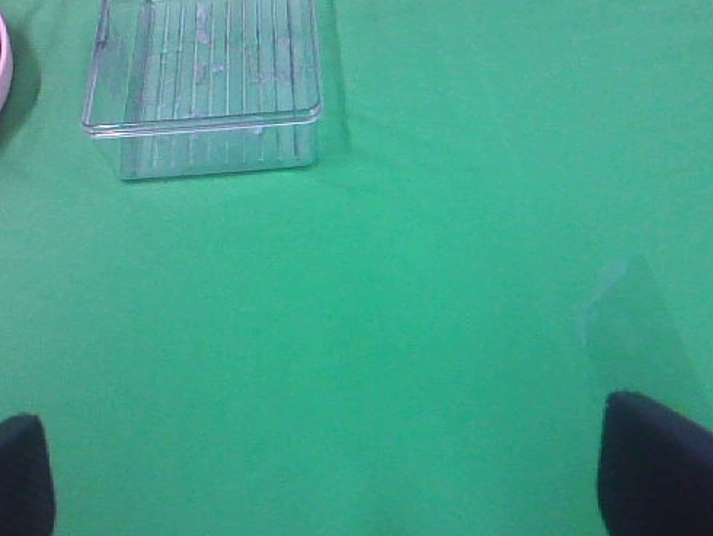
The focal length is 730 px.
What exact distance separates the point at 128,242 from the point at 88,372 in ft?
0.261

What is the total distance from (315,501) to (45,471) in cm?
21.9

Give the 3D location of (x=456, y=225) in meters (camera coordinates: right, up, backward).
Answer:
(0.055, 0.024, -0.406)

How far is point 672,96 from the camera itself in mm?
459

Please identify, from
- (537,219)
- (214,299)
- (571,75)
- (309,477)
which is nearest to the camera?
(309,477)

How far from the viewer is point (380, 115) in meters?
0.454

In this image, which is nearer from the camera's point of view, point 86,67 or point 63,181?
point 63,181

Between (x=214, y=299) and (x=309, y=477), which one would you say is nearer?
(x=309, y=477)

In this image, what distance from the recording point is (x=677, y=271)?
0.388m

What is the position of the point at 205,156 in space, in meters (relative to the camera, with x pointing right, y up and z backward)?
(-0.086, 0.064, -0.413)

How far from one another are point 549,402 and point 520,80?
219mm

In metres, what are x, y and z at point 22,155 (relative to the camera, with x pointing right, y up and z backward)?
(-0.205, 0.069, -0.438)

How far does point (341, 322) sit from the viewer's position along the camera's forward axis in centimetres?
37.2

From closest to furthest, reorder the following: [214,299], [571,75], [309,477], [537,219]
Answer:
[309,477]
[214,299]
[537,219]
[571,75]

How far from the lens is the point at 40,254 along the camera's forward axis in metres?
0.396

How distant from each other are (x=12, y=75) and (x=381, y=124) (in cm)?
25.2

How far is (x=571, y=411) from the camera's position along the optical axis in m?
0.345

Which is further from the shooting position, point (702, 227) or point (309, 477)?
point (702, 227)

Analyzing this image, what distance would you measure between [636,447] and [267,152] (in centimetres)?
33.3

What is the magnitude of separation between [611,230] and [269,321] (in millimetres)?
190

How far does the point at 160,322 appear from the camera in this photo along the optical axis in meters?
0.372

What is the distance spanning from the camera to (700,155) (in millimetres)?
432

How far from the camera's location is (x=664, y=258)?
39.3cm
